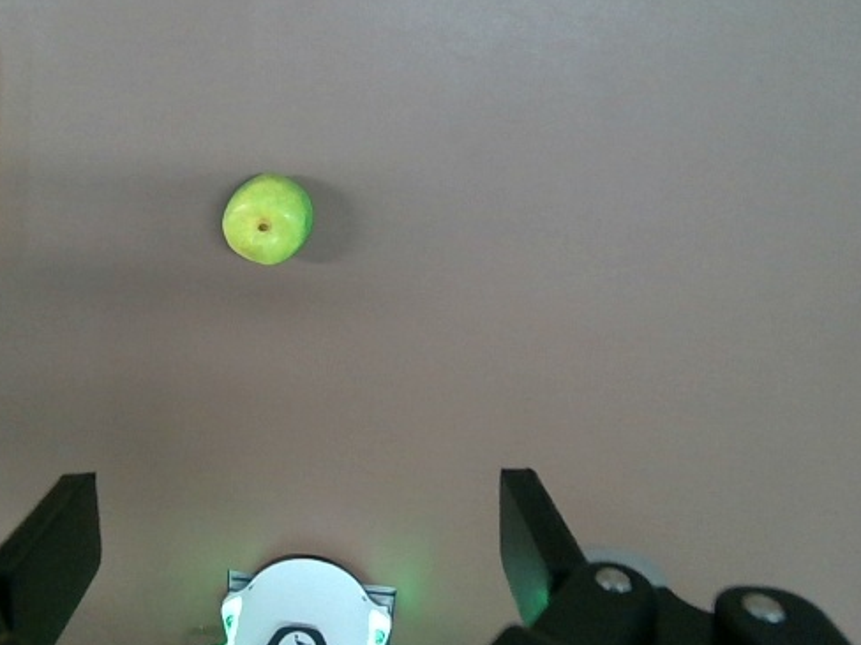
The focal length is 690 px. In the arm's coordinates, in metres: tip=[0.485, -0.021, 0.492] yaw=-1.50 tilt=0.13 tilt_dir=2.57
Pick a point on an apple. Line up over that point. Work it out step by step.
Apple: pixel (267, 221)
Where the gripper would land: (368, 183)
Offset right in the image ≈ -0.087 m
Offset up in the image ≈ -0.024 m
Image right, in the arm's axes = (cos(yaw), sin(yaw)) = (cos(-1.50), sin(-1.50)) = (0.071, -0.997)
Image up, in the arm's axes = (-sin(yaw), cos(yaw)) = (0.997, 0.071)
Move = offset right * image right + offset up * image up = -0.087 * (0.071, -0.997) + (-0.024) * (0.997, 0.071) = (-0.030, 0.085) m
New position = tip + move = (0.485, -0.021) + (-0.030, 0.085) = (0.455, 0.064) m
Length of the move = sqrt((-0.030)^2 + 0.085^2) = 0.090 m
Already lined up (within 0.02 m)? 0.090 >= 0.02, so no
